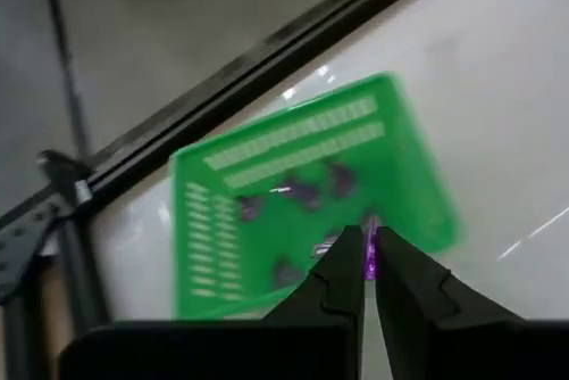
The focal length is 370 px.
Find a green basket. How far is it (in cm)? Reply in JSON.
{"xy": [311, 214], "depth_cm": 25.7}
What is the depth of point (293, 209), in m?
0.263
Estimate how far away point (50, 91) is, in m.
1.925
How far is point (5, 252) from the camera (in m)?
0.296
